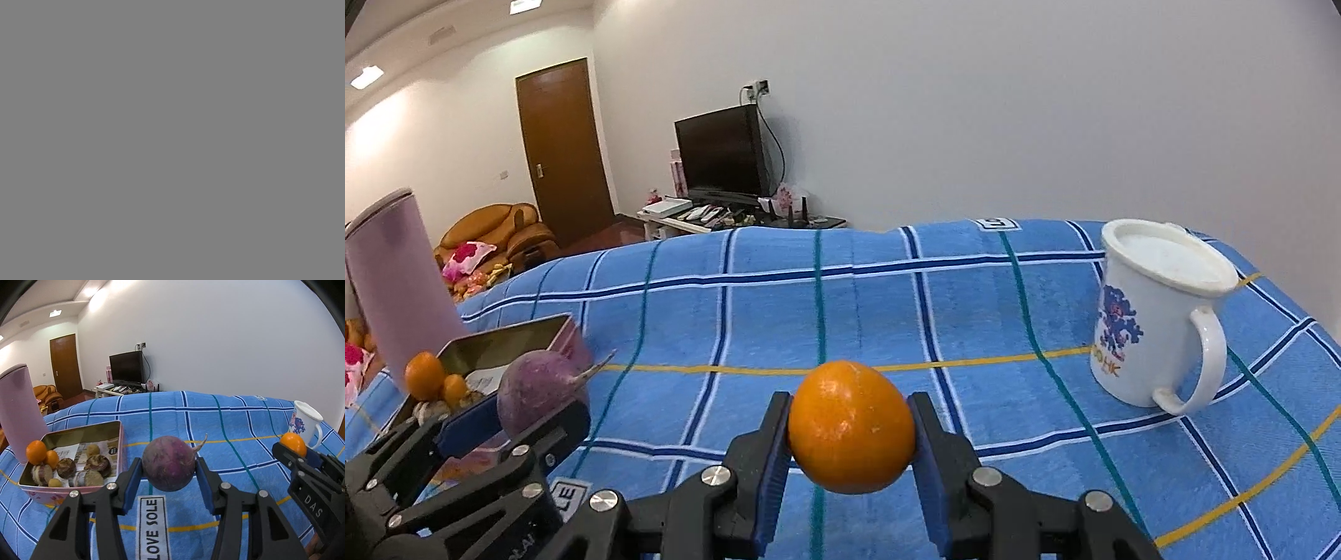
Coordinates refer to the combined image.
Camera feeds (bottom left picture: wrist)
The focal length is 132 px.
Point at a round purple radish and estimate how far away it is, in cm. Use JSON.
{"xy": [169, 463], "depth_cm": 9.9}
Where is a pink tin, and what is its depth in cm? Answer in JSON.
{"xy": [121, 439], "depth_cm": 19.9}
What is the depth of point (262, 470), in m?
0.18
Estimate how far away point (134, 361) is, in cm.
154.5
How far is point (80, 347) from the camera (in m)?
2.70
